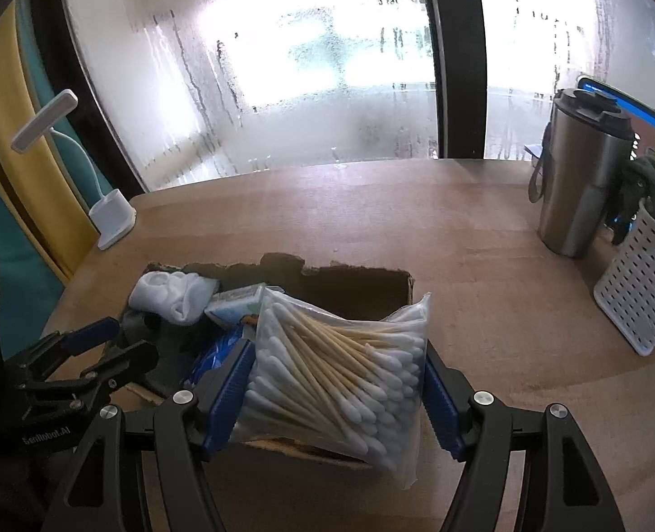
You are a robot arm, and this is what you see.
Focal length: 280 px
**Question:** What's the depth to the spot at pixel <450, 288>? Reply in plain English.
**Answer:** Measured from the camera, the spot at pixel <450, 288> is 24.3cm away.

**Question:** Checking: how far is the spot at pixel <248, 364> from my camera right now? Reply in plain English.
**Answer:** Looking through the camera, the spot at pixel <248, 364> is about 10.0cm away.

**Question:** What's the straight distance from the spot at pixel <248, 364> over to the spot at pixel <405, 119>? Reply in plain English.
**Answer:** Going straight from the spot at pixel <248, 364> to the spot at pixel <405, 119> covers 46.2cm.

